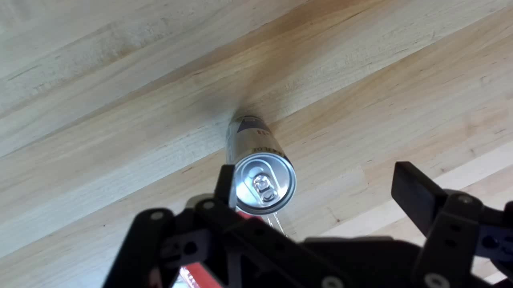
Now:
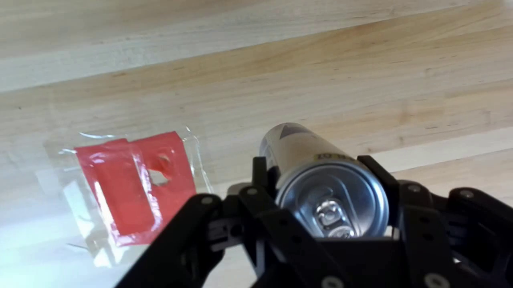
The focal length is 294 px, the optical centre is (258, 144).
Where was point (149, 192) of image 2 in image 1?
hidden
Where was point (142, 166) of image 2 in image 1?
hidden
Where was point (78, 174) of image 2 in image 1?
hidden
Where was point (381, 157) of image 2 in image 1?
[457, 173]
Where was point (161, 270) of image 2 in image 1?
on the gripper
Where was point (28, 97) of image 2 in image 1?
[109, 214]
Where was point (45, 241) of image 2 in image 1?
out of view
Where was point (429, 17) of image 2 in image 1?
[471, 29]
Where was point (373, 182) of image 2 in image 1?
moved
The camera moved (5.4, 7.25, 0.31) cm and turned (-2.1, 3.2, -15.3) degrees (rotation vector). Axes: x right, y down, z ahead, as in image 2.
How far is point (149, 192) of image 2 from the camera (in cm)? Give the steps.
In image 1: hidden, so can't triangulate
Depth by eye ≈ 38.7 cm
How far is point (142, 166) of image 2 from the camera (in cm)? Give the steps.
In image 1: hidden, so can't triangulate
Depth by eye ≈ 37.6 cm
